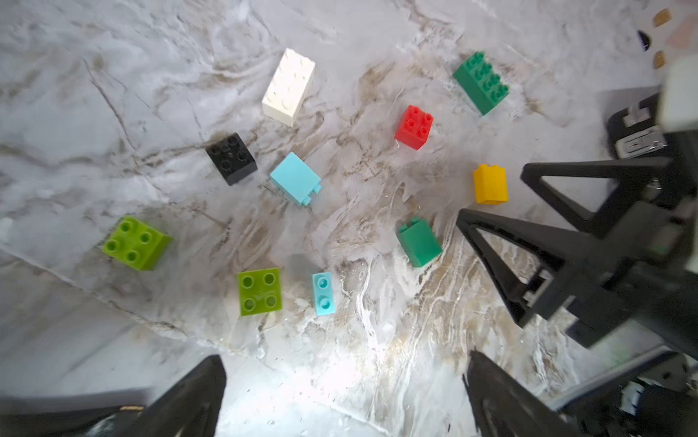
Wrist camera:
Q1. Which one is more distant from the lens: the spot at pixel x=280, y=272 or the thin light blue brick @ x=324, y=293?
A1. That's the spot at pixel x=280, y=272.

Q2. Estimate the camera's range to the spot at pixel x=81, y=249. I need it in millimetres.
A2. 204 mm from the camera.

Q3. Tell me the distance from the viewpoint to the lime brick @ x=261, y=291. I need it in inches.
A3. 7.6 in.

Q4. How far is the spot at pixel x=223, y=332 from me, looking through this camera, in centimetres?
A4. I'd say 21.8 cm.

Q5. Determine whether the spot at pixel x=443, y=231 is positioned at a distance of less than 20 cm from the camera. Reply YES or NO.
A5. NO

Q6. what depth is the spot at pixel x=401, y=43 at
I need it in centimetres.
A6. It's roughly 30.6 cm from the lens.

